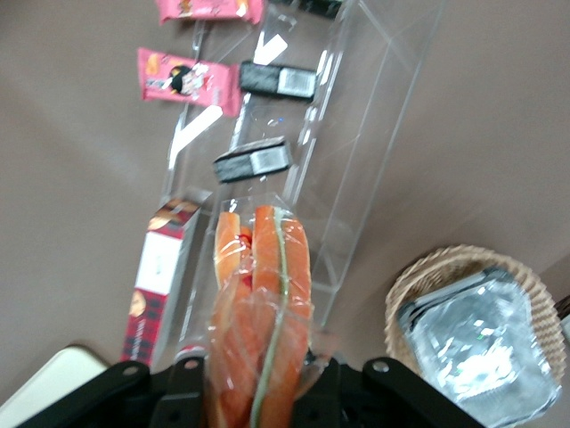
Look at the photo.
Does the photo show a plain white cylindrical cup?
nope

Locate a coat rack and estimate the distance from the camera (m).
I'd need a view that shows the coat rack, and this one doesn't.

